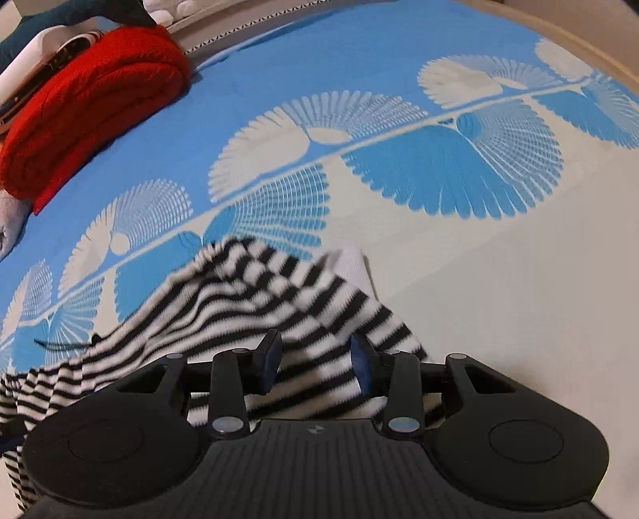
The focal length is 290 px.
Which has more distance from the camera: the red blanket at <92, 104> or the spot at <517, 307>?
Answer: The red blanket at <92, 104>
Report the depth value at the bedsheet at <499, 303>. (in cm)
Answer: About 18 cm
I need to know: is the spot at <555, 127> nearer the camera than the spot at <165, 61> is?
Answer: Yes
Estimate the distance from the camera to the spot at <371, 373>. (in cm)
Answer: About 9 cm
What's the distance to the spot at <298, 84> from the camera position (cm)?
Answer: About 43 cm
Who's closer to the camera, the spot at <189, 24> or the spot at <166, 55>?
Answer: The spot at <166, 55>
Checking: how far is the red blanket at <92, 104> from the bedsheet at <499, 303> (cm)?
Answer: About 79 cm
